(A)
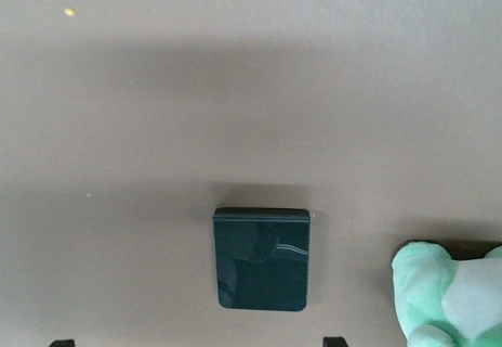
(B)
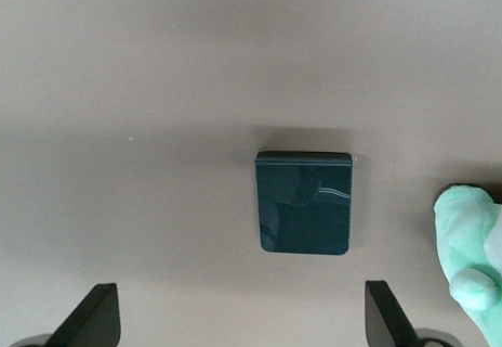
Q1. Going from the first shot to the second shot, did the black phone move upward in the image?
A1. Yes.

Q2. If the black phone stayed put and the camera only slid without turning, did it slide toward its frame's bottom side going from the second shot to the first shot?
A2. No.

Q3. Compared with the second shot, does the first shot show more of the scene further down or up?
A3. Up.

